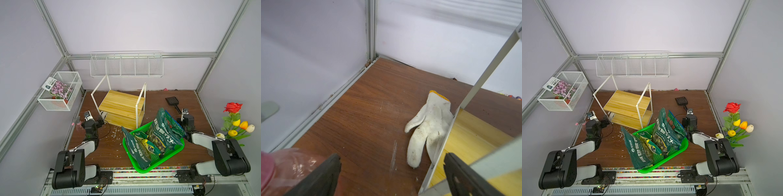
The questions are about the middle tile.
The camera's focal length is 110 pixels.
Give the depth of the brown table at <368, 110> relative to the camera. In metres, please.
0.277 metres

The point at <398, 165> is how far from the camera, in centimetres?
20.3 centimetres

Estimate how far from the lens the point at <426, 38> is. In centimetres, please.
40.7 centimetres

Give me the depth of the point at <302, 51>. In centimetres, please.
23.5 centimetres

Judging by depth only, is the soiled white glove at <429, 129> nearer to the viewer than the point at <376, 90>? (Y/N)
Y

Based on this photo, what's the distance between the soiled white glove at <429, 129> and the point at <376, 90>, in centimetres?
17.8 centimetres

